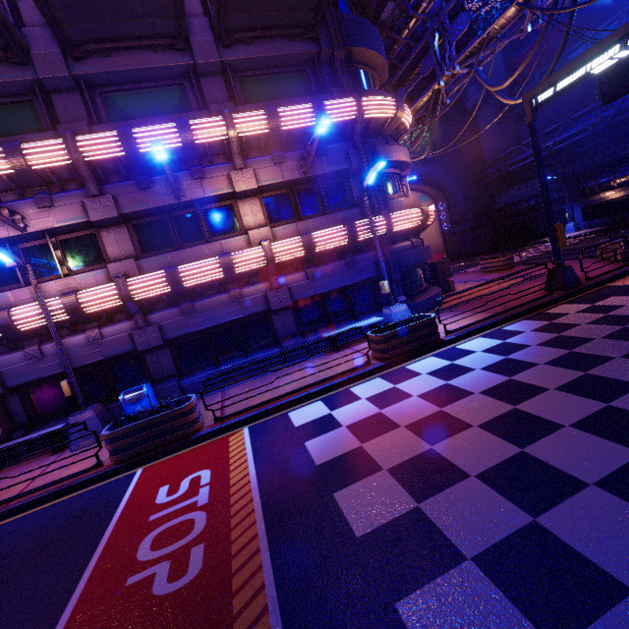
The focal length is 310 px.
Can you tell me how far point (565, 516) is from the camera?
3.46 metres

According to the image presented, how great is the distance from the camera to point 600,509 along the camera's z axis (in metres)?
3.43

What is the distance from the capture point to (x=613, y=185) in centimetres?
2903

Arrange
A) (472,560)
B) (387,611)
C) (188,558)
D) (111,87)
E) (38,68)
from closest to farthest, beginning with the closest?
(387,611), (472,560), (188,558), (38,68), (111,87)

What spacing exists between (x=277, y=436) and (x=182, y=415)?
2.68 metres

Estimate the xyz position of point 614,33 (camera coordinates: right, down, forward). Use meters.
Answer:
(8.28, -7.74, 8.67)

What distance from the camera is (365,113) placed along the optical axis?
41.7 feet

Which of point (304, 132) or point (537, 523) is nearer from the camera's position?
point (537, 523)

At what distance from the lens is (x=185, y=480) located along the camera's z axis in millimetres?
6492

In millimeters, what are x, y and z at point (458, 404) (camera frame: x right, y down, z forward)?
(2919, 1823, 6375)

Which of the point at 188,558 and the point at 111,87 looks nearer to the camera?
the point at 188,558

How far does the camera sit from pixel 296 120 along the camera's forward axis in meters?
11.8

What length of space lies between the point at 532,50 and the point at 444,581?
1734 centimetres

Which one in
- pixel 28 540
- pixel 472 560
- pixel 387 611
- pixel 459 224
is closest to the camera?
pixel 387 611

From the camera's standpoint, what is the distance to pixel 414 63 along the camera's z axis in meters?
17.4

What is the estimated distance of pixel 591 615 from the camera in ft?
8.48

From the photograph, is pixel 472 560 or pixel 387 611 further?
pixel 472 560

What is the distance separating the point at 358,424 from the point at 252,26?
46.8 feet

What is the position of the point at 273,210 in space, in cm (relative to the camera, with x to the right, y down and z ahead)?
(-171, -435, 1319)

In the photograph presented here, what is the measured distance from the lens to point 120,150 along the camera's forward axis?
10.4 metres

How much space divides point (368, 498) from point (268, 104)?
44.5ft

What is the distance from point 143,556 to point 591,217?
42.6 metres

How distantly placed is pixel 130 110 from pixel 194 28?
3732 millimetres
